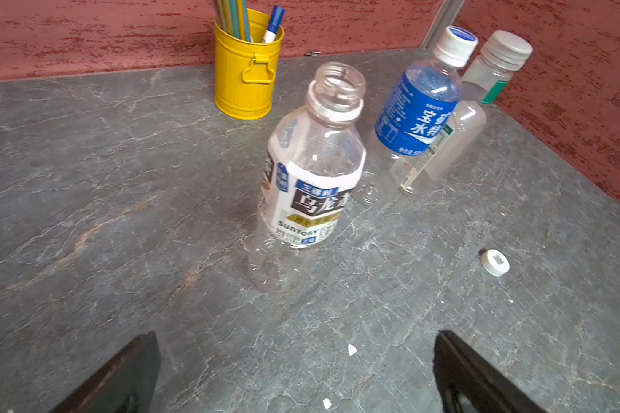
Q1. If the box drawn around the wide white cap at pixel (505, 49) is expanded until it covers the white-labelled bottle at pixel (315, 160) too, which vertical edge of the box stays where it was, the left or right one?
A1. right

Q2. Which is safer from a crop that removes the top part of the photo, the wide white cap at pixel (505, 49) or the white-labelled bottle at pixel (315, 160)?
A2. the white-labelled bottle

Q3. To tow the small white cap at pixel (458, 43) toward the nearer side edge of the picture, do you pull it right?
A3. yes

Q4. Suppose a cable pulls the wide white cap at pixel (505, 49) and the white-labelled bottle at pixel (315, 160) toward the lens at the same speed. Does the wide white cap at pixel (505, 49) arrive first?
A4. no

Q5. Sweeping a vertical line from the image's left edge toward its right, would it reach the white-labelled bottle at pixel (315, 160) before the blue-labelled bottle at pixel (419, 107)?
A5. yes

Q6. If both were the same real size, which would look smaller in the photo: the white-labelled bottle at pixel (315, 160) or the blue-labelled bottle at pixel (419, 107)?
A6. the blue-labelled bottle

